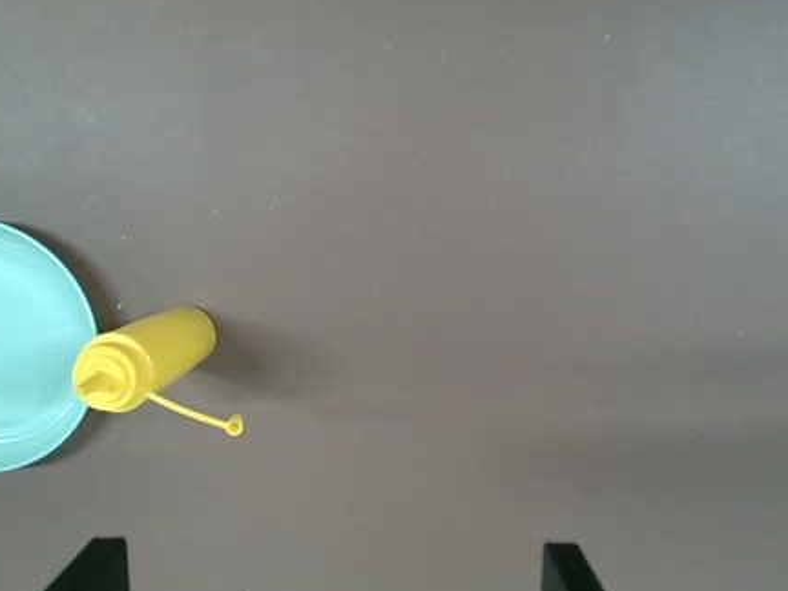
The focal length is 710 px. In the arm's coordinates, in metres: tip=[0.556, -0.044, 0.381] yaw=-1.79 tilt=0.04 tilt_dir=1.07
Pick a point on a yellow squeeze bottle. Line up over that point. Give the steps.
Yellow squeeze bottle: pixel (130, 362)
Going straight down, the gripper lands at: (387, 326)
Gap right in the image ≈ -0.140 m
Gap up in the image ≈ 0.002 m
Image right, in the arm's axes = (cos(yaw), sin(yaw)) = (cos(-1.79), sin(-1.79)) = (-0.217, -0.976)
Image up, in the arm's axes = (-sin(yaw), cos(yaw)) = (0.976, -0.217)
Move = gap right * image right + gap up * image up = -0.140 * (-0.217, -0.976) + 0.002 * (0.976, -0.217) = (0.032, 0.136) m
Goal = tip + move = (0.556, -0.044) + (0.032, 0.136) = (0.588, 0.092) m
Distance to move = sqrt(0.032^2 + 0.136^2) = 0.140 m
Lined up before the move (within 0.02 m)? 0.140 >= 0.02, so no
